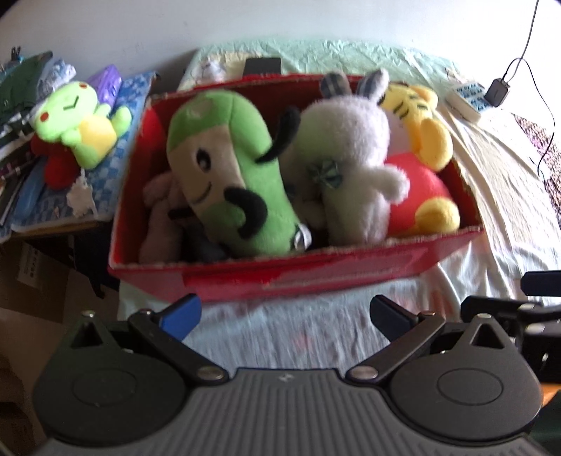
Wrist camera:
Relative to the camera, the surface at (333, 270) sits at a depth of 18.8 cm.
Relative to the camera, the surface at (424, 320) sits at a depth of 8.5 cm.
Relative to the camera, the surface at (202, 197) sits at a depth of 15.5 cm.
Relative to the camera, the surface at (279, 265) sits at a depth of 15.9 cm.
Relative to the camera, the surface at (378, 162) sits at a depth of 17.8 cm.
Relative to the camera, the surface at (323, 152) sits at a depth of 17.5 cm.
